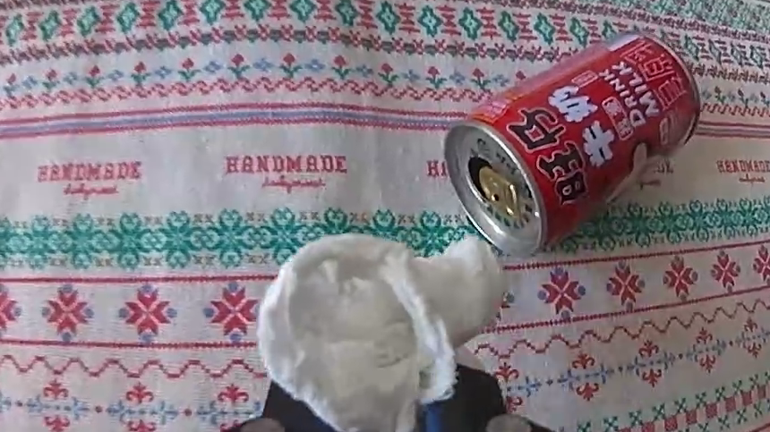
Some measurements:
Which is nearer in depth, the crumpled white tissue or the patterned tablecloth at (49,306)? It looks like the crumpled white tissue is nearer.
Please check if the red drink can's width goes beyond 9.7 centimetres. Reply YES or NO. NO
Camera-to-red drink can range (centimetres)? It's about 15.5 centimetres away.
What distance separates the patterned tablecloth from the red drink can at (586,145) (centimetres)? Close to 17.7 centimetres.
